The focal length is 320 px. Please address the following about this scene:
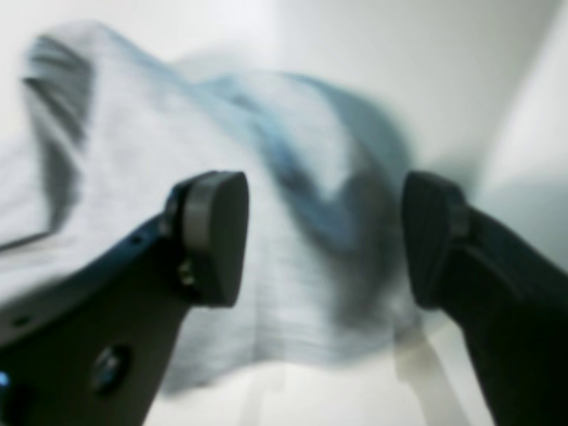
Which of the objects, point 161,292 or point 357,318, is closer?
point 161,292

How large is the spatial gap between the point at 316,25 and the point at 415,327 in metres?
0.188

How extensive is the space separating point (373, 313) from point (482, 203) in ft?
0.259

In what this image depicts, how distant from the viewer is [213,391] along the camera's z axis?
8.12 inches

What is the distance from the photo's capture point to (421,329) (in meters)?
0.162

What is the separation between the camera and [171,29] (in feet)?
0.820

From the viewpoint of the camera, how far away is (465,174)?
15.6 cm

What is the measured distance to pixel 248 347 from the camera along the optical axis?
196 millimetres

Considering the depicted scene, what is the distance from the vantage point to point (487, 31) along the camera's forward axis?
16.1 cm

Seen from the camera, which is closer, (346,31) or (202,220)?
(202,220)

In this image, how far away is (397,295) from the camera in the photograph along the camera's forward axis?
167mm

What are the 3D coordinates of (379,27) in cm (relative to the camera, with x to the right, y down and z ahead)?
(5.6, -10.9, 18.5)

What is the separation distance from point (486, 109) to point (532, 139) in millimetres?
27

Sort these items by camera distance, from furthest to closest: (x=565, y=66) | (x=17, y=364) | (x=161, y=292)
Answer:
1. (x=565, y=66)
2. (x=161, y=292)
3. (x=17, y=364)

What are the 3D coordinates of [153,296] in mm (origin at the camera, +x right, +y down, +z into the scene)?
(-29, 19, 78)

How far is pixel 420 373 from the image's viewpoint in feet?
0.520

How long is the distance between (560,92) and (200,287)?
0.185 metres

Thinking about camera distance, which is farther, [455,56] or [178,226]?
[455,56]

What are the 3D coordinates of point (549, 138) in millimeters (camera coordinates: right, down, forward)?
(129, -37, 143)

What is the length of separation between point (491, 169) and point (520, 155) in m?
0.015

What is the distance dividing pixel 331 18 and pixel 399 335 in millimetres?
191

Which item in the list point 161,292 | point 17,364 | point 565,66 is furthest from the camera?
point 565,66

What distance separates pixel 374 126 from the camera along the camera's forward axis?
0.177 meters
